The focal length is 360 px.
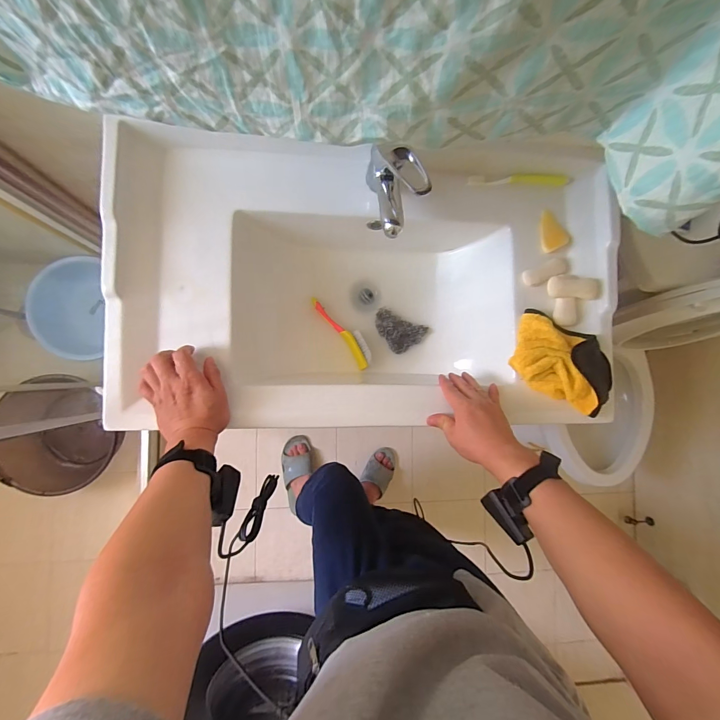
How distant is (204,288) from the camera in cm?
56.1

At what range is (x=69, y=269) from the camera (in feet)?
4.033

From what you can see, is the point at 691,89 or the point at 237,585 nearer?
the point at 691,89

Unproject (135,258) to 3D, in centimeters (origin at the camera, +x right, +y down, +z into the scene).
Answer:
(-33.3, -15.0, 52.8)

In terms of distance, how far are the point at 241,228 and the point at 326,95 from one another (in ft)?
1.216

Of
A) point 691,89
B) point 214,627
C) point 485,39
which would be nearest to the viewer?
point 485,39

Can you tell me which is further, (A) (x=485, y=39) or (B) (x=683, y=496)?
(B) (x=683, y=496)

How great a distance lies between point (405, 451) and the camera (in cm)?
142.3

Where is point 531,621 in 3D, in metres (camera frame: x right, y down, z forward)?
(0.485, 0.738, 1.008)

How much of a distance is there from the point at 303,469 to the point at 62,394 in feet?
3.081

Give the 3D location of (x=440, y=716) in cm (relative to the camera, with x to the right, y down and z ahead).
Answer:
(5.8, 25.5, 25.6)

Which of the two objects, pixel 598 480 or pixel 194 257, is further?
pixel 598 480

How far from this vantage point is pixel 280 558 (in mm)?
1351

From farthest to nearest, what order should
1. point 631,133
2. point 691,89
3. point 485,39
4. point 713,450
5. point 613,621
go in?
point 713,450, point 613,621, point 631,133, point 691,89, point 485,39

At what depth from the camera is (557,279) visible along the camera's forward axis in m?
0.604

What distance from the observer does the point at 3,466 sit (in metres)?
1.141

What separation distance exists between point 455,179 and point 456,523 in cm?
122.2

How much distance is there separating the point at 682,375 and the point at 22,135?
189.2 centimetres

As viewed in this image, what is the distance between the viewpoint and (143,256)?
534 millimetres

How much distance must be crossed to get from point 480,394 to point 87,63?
560 millimetres

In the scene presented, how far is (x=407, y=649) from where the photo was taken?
0.984 ft

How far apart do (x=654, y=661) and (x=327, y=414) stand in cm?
45.3

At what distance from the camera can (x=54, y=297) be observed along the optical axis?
1.204m
